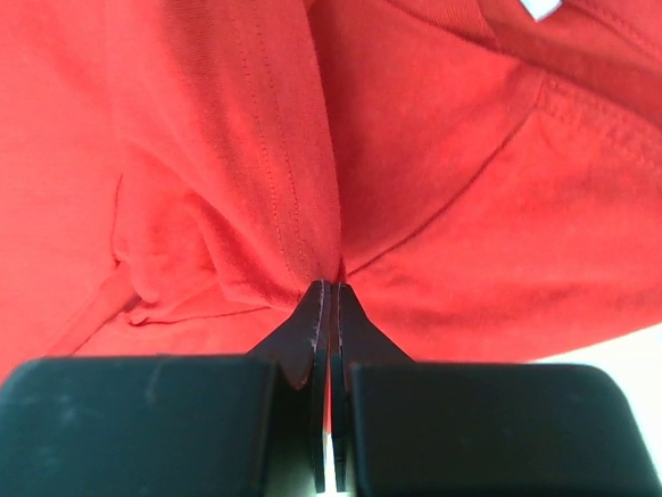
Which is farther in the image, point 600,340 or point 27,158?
point 27,158

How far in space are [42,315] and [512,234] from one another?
25.6 cm

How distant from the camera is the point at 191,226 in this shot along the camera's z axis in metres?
0.178

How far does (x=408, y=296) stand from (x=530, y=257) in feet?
0.147

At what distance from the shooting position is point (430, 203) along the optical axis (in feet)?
0.481

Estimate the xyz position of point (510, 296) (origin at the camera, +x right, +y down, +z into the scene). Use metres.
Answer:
(0.062, 0.016, 0.152)

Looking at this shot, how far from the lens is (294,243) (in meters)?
0.140

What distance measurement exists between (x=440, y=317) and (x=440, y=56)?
0.295 feet

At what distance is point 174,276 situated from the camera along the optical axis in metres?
0.193

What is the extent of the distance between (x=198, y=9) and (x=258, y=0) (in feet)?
0.052

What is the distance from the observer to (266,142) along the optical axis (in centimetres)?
13.0

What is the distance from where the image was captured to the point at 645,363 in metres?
0.165

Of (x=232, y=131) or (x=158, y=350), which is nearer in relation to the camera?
(x=232, y=131)

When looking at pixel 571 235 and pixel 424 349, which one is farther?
pixel 424 349

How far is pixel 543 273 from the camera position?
0.145m

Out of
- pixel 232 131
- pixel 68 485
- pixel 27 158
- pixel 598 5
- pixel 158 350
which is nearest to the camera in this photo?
pixel 68 485

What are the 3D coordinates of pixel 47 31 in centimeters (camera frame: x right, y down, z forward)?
(-10.5, -8.0, 16.4)

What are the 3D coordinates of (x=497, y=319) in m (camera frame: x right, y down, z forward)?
(0.059, 0.025, 0.157)

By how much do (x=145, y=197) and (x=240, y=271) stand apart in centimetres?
5.1

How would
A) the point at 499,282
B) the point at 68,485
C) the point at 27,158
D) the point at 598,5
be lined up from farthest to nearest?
the point at 27,158, the point at 499,282, the point at 598,5, the point at 68,485

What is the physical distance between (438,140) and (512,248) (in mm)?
43

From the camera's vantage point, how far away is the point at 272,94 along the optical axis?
12.4 centimetres

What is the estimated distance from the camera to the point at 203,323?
210 millimetres
